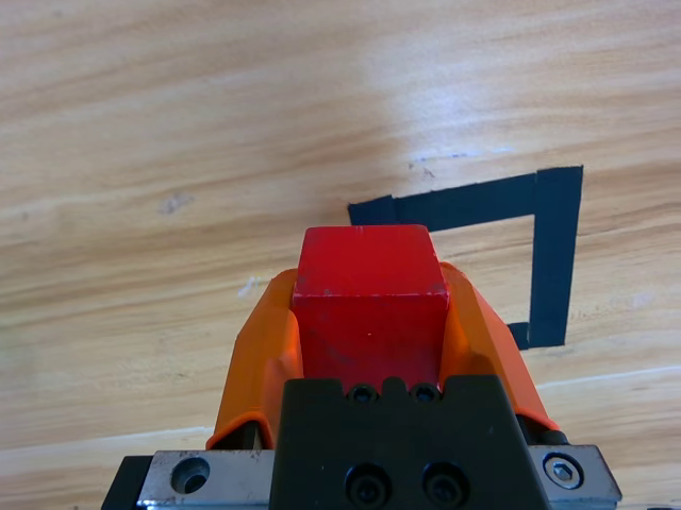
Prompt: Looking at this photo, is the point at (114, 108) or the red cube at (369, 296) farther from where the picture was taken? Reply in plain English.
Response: I think the point at (114, 108).

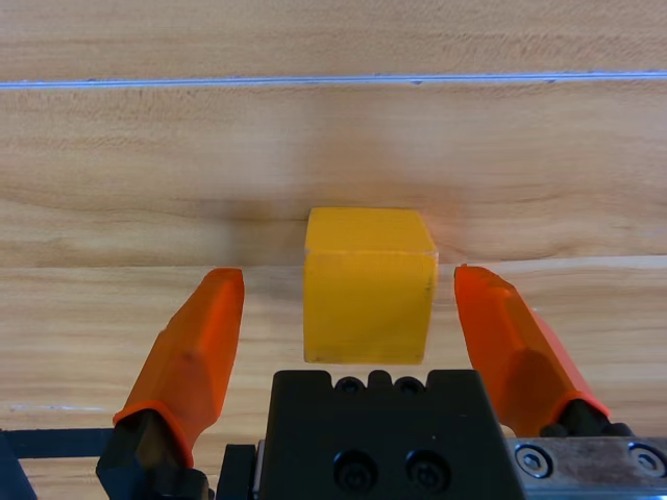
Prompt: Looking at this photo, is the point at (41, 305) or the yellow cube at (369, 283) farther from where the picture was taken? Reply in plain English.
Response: I think the point at (41, 305).

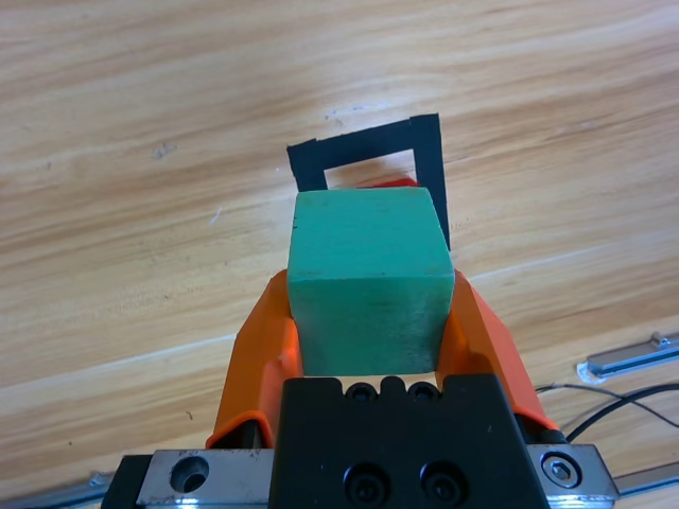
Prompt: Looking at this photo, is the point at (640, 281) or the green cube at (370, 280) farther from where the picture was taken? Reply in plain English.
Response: I think the point at (640, 281).

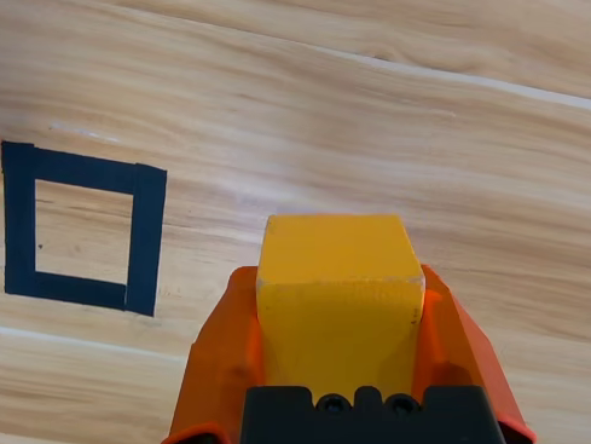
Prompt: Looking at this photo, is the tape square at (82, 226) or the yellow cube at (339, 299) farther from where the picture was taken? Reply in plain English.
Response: I think the tape square.

